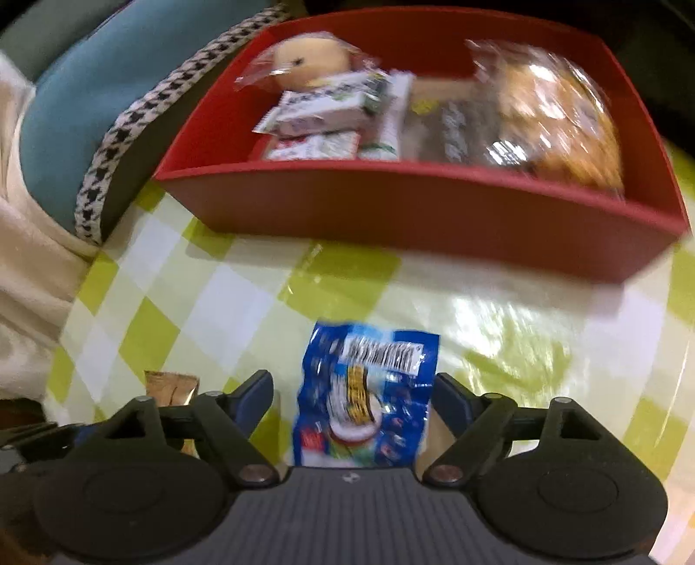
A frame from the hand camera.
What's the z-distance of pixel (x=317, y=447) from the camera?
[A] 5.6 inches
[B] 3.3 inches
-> A
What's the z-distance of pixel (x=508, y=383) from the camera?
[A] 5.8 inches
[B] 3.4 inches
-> A
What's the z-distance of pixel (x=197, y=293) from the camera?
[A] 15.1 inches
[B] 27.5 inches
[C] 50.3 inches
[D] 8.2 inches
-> D
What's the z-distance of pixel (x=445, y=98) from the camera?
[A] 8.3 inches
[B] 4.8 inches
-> A
